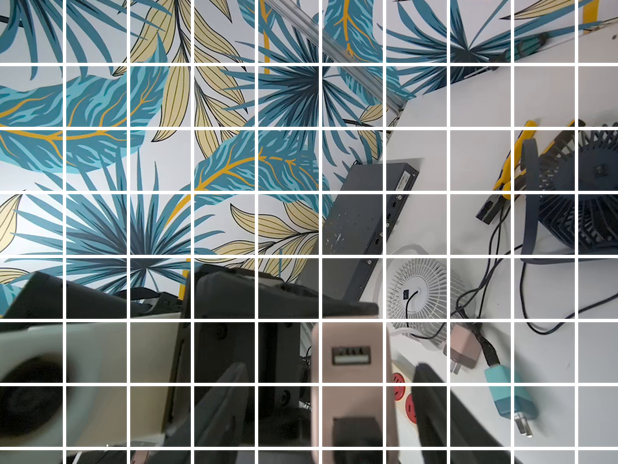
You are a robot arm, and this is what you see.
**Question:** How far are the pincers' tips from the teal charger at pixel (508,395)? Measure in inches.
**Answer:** 12.1 in.

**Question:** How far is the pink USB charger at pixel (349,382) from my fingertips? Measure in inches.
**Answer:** 0.7 in.

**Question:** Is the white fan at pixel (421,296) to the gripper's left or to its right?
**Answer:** Right.

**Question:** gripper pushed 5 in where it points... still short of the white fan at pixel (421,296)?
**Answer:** Yes.

